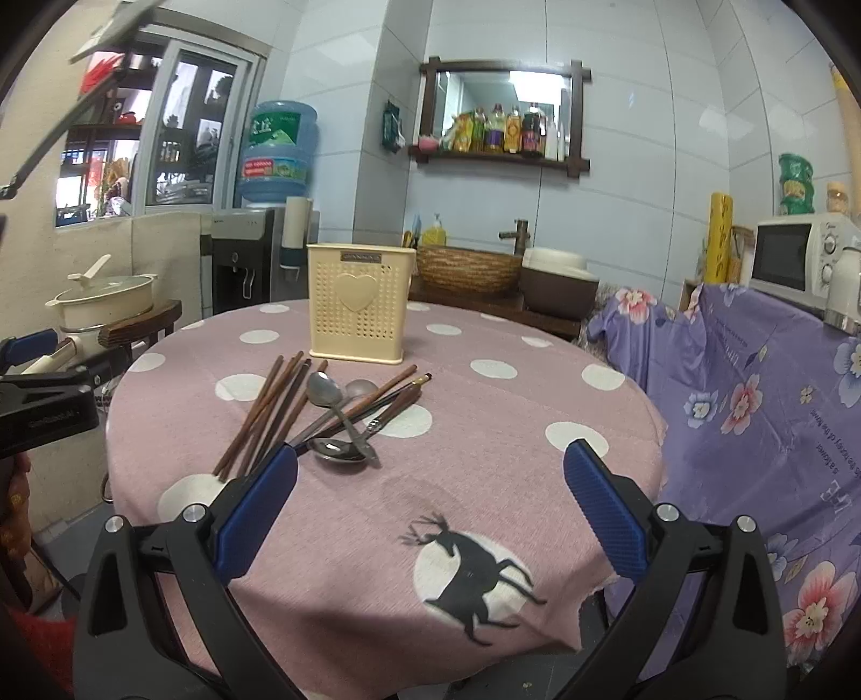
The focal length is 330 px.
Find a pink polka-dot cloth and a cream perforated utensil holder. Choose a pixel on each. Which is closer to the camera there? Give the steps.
Pink polka-dot cloth: pixel (456, 557), depth ~ 17.2 cm
Cream perforated utensil holder: pixel (357, 285), depth ~ 42.0 cm
Depths: 17.2 < 42.0
Closer to the camera: pink polka-dot cloth
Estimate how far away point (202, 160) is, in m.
0.930
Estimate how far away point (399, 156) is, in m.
1.260
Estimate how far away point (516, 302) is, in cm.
102.1
